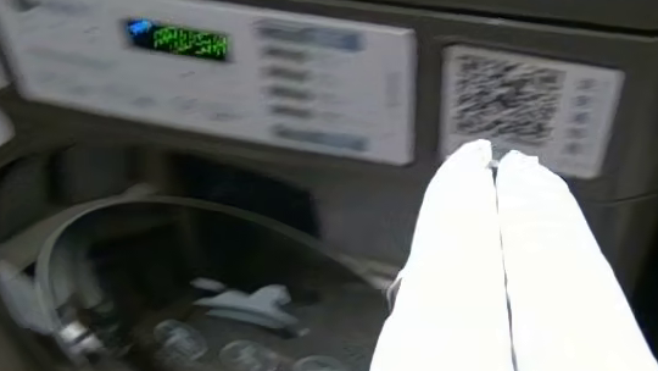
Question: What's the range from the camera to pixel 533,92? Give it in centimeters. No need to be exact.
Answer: Roughly 46 cm.

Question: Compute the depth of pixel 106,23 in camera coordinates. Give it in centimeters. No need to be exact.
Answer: Looks like 51 cm.

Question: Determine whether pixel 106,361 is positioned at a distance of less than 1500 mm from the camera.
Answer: yes

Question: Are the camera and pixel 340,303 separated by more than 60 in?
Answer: no

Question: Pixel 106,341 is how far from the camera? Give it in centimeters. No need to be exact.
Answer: 87 cm.

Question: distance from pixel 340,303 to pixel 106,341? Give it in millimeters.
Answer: It's about 310 mm.

